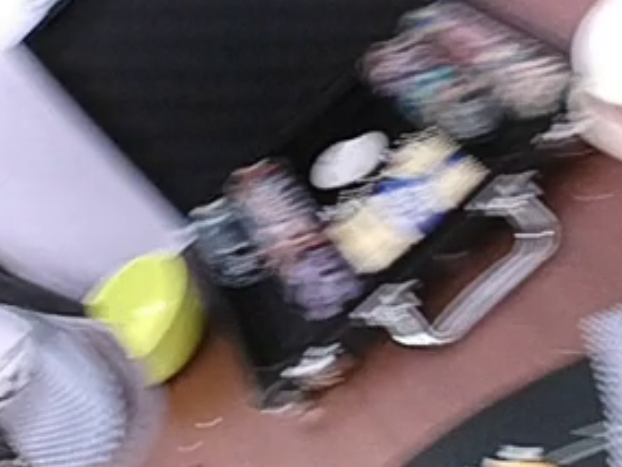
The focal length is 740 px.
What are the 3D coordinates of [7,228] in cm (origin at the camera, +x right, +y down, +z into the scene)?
(-29.2, 0.1, 67.9)

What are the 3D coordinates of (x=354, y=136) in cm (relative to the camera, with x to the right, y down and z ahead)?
(3.5, -7.7, 58.7)

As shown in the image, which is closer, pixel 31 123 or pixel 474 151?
pixel 474 151

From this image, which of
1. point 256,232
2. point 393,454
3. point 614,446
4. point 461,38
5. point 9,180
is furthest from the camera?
point 9,180

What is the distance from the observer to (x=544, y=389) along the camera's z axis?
0.369 meters

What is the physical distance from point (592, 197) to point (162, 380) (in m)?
0.330

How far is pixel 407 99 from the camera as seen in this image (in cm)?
53.5

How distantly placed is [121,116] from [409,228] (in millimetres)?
264

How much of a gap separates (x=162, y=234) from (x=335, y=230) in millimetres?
281

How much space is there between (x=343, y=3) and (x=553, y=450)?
0.393 meters

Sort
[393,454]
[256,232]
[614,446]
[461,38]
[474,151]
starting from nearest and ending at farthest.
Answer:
1. [614,446]
2. [393,454]
3. [474,151]
4. [461,38]
5. [256,232]

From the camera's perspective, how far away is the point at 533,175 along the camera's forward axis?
429 millimetres

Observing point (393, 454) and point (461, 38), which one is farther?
point (461, 38)

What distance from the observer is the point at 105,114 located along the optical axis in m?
0.584

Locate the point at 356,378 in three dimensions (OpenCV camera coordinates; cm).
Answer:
(2.8, 9.0, 45.6)

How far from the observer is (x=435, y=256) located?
436 mm

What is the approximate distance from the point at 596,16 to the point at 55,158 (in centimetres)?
48.3

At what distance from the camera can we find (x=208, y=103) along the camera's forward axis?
59.4cm

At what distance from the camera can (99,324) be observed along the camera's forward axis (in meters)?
0.201

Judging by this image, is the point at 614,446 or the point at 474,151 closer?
the point at 614,446

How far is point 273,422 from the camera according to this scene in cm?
47.7

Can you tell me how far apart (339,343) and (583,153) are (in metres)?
0.189

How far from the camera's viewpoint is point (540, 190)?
1.429ft
